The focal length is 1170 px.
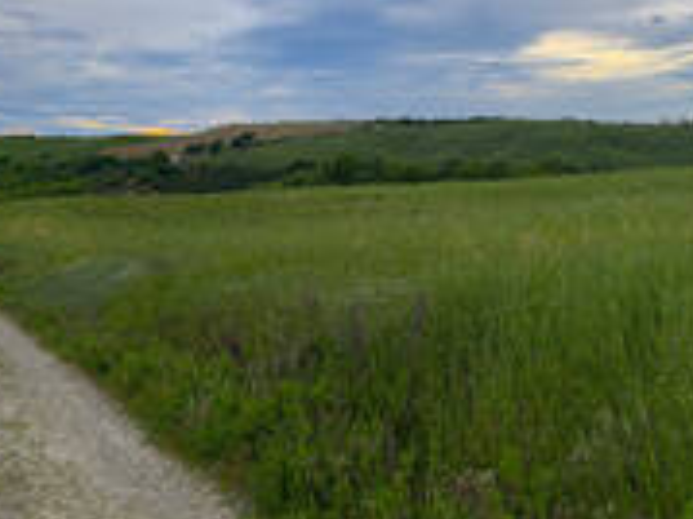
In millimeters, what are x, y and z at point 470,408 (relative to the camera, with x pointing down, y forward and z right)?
(1285, 10892, 889)

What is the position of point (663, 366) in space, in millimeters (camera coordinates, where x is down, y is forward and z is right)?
(797, 10000, 2225)

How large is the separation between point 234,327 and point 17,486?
6434 millimetres

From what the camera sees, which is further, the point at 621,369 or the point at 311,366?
the point at 311,366

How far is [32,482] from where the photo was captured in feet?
36.4

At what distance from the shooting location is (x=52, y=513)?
9.94m

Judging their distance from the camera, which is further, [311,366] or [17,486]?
[311,366]

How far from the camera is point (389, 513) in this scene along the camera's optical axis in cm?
861

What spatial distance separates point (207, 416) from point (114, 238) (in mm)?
36824

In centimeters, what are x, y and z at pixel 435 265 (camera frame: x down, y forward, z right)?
(7, 1924, 108)

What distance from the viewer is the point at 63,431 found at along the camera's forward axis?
1359cm

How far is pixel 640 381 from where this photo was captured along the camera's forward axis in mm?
9777

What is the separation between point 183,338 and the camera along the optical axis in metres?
18.2

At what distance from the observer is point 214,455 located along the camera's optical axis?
11955 millimetres

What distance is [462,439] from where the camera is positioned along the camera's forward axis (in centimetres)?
1022

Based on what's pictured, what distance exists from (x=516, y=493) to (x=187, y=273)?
17926 millimetres

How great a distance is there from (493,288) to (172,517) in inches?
232

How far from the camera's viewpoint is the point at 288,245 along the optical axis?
1146 inches

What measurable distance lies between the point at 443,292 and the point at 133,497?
5.69 metres

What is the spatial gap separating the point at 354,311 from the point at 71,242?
120 ft
